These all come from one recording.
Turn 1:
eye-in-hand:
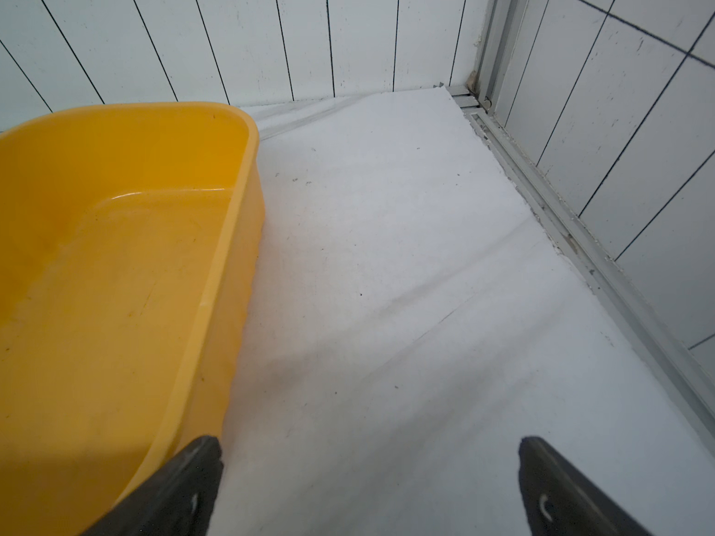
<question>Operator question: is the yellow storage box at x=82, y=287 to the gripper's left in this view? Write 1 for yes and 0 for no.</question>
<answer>1</answer>
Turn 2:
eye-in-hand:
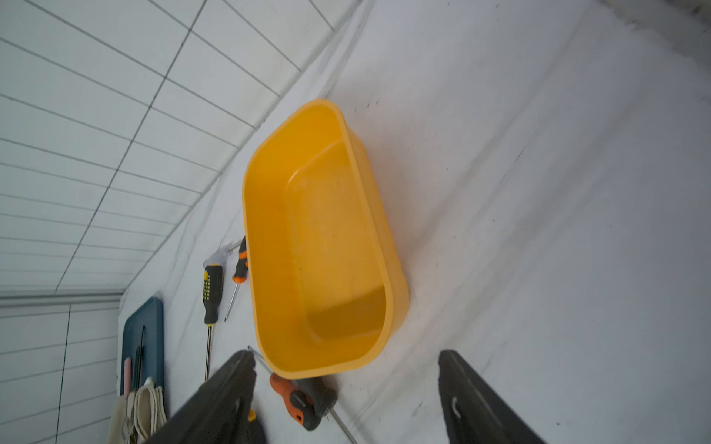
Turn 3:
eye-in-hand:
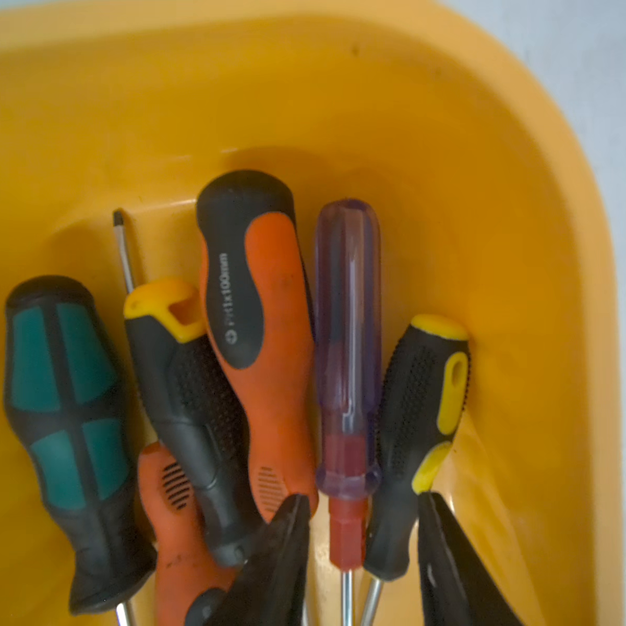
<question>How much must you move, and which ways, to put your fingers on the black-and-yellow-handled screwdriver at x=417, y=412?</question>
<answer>1.4 centimeters right, 2.0 centimeters up and 1.5 centimeters forward in the hand's frame.</answer>
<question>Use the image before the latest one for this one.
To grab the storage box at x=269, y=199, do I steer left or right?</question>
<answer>Left for the storage box at x=269, y=199.</answer>
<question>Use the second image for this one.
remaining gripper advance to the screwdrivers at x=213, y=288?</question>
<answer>I'd say 25.9 centimeters.</answer>
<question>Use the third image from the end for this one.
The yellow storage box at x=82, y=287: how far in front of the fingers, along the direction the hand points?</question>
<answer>11.2 centimeters from the fingertips.</answer>
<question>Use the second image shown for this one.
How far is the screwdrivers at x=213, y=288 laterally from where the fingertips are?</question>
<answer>Close to 22.3 centimeters left.</answer>
